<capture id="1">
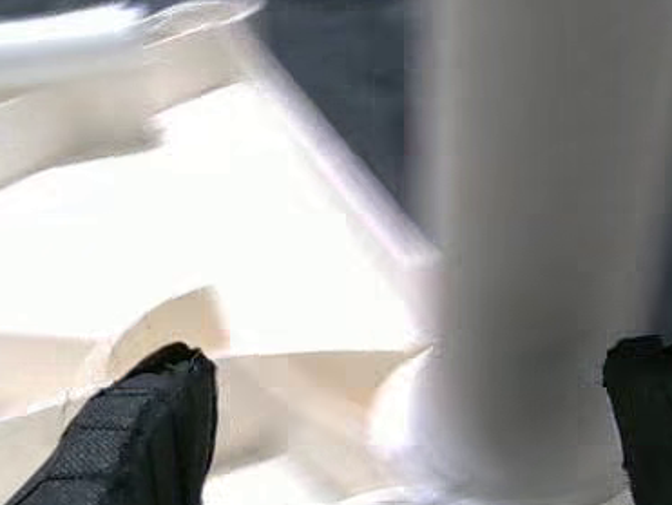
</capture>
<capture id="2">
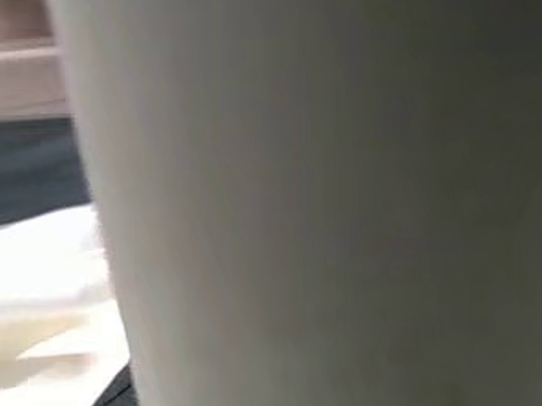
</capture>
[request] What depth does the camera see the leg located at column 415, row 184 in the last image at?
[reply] around 3.9 centimetres
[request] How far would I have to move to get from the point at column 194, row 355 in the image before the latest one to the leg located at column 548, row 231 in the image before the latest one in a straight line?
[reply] around 5.4 centimetres
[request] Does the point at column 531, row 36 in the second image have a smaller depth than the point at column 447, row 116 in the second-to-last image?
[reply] yes
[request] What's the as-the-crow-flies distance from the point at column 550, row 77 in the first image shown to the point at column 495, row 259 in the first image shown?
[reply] around 2.8 centimetres
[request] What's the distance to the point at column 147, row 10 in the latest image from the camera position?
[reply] around 4.0 centimetres
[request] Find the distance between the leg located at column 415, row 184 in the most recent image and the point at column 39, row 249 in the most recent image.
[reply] around 29.2 centimetres
